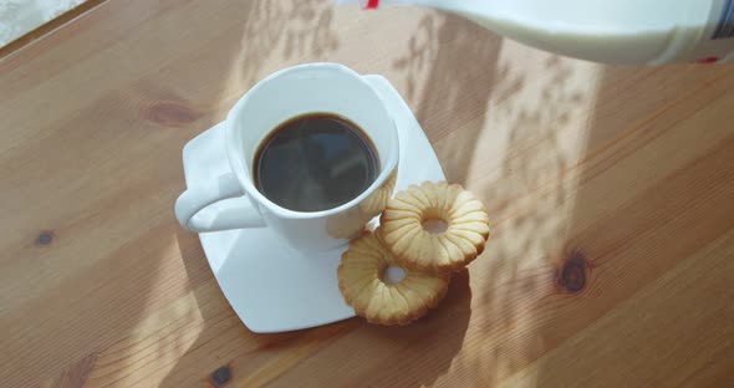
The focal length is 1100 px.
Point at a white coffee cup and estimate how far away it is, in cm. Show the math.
Position in the image: (260, 123)
Opposite edges: (193, 230), (377, 93)
Size in the image = √((377 - 193)² + (230 - 93)²) = 229 px
True size ≈ 12.2 cm
Distance from the camera = focal length × true size / size in the image = 1100 × 12.2 / 229 = 58.6 cm
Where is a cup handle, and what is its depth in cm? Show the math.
Position in the image: (223, 212)
Opposite edges: (176, 205), (259, 212)
Size in the image = √((259 - 176)² + (212 - 205)²) = 83 px
True size ≈ 4.4 cm
Distance from the camera = focal length × true size / size in the image = 1100 × 4.4 / 83 = 58.3 cm
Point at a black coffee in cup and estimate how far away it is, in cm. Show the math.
Position in the image: (315, 163)
Opposite edges: (253, 172), (376, 153)
Size in the image = √((376 - 253)² + (172 - 153)²) = 124 px
True size ≈ 6.9 cm
Distance from the camera = focal length × true size / size in the image = 1100 × 6.9 / 124 = 61.2 cm
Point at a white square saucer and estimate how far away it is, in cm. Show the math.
Position in the image: (270, 260)
Opposite edges: (228, 300), (414, 118)
Size in the image = √((414 - 228)² + (300 - 118)²) = 260 px
True size ≈ 14.6 cm
Distance from the camera = focal length × true size / size in the image = 1100 × 14.6 / 260 = 61.8 cm
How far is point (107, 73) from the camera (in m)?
0.674
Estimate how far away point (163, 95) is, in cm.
66.9
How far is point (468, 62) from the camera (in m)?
0.672
